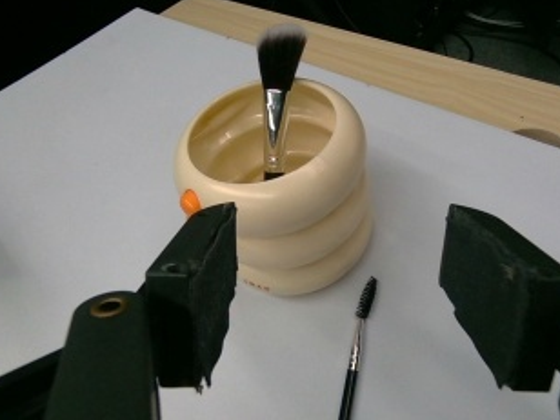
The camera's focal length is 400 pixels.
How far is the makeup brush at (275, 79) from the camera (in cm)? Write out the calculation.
Physical size ≈ 6.8 cm
Endpoints: (263, 149), (285, 23)
Size in the image = √((285 − 263)² + (149 − 23)²) = 128 px
Distance from the camera = focal length × physical size / size in the image = 400 × 6.8 / 128 = 21.2 cm
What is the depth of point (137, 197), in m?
0.330
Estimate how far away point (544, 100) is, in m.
0.341
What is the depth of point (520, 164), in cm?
27.7
